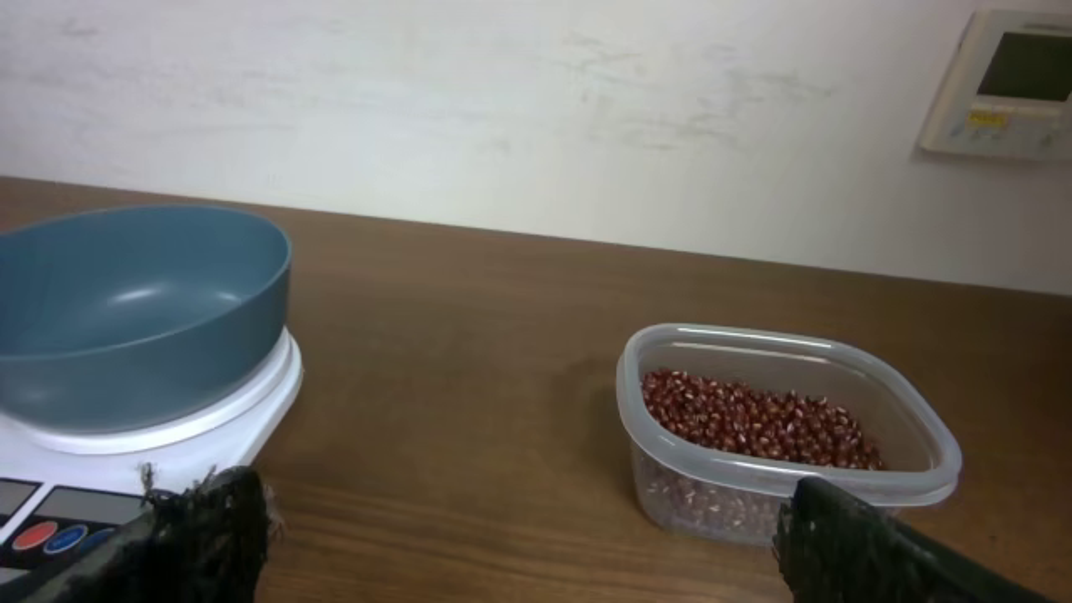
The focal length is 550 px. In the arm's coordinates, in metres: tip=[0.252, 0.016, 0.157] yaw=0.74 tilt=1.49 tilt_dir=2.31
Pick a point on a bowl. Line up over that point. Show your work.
Bowl: pixel (143, 287)
Where the gripper would land: below the picture
Gap right in the picture ~ -0.252 m
Gap up in the picture ~ 0.245 m
Picture right, in the arm's axes = (cos(yaw), sin(yaw)) = (cos(0.74), sin(0.74)) = (0.738, 0.674)
Picture up, in the arm's axes = (-sin(yaw), cos(yaw)) = (-0.674, 0.738)
Move = gap right * picture right + gap up * picture up = -0.252 * (0.738, 0.674) + 0.245 * (-0.674, 0.738) = (-0.351, 0.011) m
New position = tip + move = (0.252, 0.016) + (-0.351, 0.011) = (-0.099, 0.027) m
Length of the move = sqrt((-0.351)**2 + 0.011**2) = 0.351 m
Already lined up (within 0.02 m)? 0.351 >= 0.02, so no
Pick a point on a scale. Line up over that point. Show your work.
Scale: pixel (72, 488)
Where the gripper would land: below the picture
Gap right in the picture ~ -0.213 m
Gap up in the picture ~ 0.113 m
Picture right, in the arm's axes = (cos(yaw), sin(yaw)) = (cos(0.74), sin(0.74)) = (0.738, 0.674)
Picture up, in the arm's axes = (-sin(yaw), cos(yaw)) = (-0.674, 0.738)
Move = gap right * picture right + gap up * picture up = -0.213 * (0.738, 0.674) + 0.113 * (-0.674, 0.738) = (-0.233, -0.060) m
New position = tip + move = (0.252, 0.016) + (-0.233, -0.060) = (0.019, -0.044) m
Length of the move = sqrt((-0.233)**2 + (-0.060)**2) = 0.241 m
Already lined up (within 0.02 m)? 0.241 >= 0.02, so no
